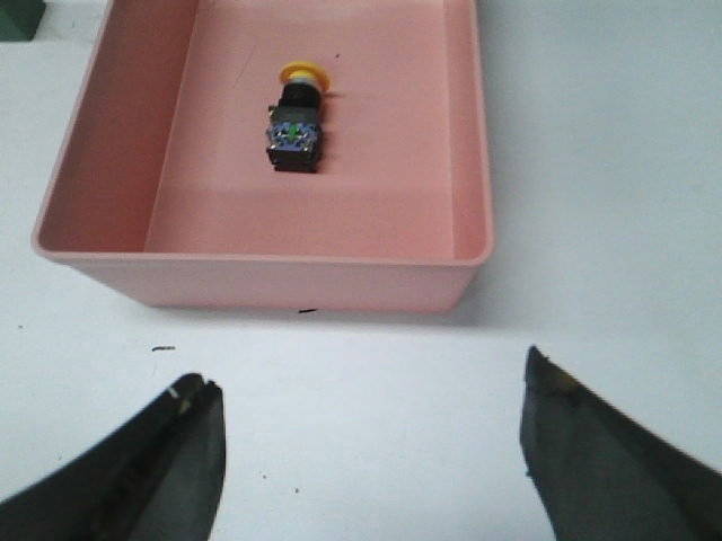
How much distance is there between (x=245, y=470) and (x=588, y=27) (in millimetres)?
428

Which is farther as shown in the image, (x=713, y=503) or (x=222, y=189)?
(x=222, y=189)

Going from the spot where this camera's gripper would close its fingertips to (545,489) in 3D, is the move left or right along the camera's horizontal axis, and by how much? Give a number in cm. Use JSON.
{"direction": "right", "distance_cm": 3.1}

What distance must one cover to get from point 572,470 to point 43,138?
0.473 metres

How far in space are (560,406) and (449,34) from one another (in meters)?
0.410

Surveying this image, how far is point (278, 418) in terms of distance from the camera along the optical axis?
1.132 feet

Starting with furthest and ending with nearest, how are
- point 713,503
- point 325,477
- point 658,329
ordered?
point 658,329 → point 325,477 → point 713,503

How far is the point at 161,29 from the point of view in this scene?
0.425m

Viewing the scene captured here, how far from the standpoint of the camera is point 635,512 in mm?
70

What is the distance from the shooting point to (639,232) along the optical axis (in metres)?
0.383

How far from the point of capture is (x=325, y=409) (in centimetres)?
34.5

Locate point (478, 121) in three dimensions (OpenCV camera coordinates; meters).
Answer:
(0.065, -0.074, 0.301)

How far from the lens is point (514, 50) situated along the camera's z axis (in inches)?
18.00

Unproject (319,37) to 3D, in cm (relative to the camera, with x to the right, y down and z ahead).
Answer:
(-3.2, -18.5, 47.0)

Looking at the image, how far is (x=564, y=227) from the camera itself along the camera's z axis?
38.9 centimetres

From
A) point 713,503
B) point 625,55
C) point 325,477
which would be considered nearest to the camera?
point 713,503

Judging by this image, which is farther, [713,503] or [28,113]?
[28,113]

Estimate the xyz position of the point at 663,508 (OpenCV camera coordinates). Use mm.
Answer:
(35, 29, 65)

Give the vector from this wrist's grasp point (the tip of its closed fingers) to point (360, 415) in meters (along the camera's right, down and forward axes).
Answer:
(-0.001, 0.065, 0.226)

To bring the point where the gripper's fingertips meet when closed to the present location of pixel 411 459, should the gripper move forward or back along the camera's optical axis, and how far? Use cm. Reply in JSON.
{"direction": "forward", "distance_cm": 21.4}

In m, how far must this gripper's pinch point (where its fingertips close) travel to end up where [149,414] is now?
0.045

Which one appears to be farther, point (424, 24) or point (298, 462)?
point (424, 24)

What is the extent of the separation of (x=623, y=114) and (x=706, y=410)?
22.0 cm

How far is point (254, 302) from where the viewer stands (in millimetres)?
358

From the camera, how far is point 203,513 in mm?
104

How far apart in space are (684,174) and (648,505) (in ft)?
1.306
